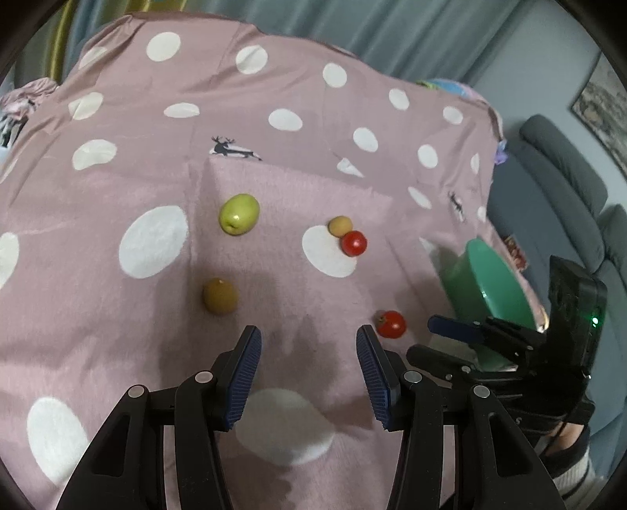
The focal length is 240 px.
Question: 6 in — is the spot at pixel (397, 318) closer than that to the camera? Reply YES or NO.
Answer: NO

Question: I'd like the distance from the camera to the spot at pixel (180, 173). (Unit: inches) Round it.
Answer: approx. 8 in

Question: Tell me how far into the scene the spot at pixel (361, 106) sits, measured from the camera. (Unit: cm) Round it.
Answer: approx. 49 cm

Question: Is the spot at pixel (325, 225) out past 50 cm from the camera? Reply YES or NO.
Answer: NO

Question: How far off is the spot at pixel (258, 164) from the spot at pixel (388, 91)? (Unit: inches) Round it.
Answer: approx. 20 in

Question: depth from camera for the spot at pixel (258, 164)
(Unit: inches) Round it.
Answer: approx. 10 in

